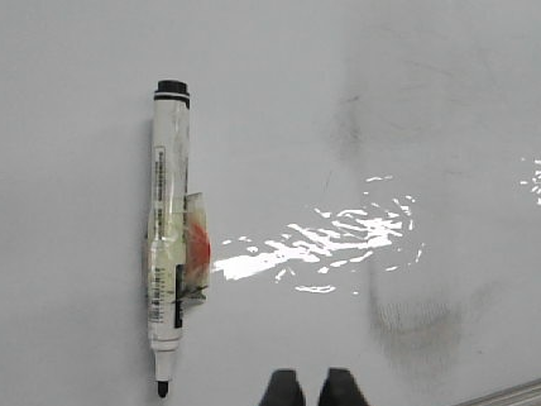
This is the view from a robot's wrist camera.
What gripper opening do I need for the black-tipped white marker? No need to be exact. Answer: 16 mm.
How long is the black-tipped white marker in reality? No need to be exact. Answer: 136 mm.
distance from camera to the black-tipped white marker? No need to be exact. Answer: 269 mm.
